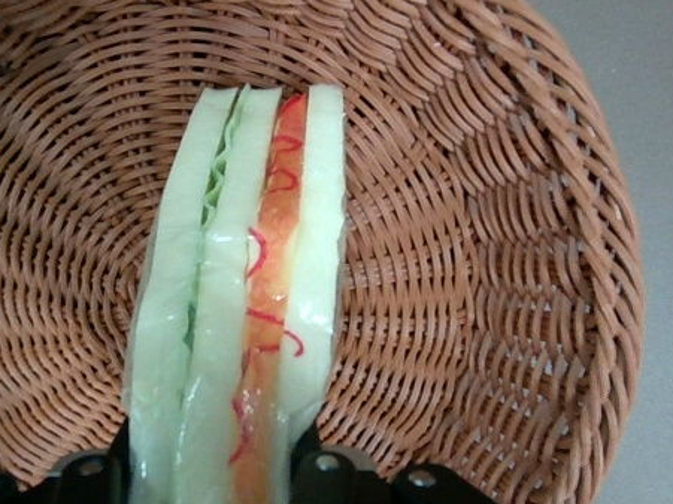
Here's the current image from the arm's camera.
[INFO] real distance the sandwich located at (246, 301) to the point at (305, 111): 6.7cm.
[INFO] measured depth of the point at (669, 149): 22.8cm.
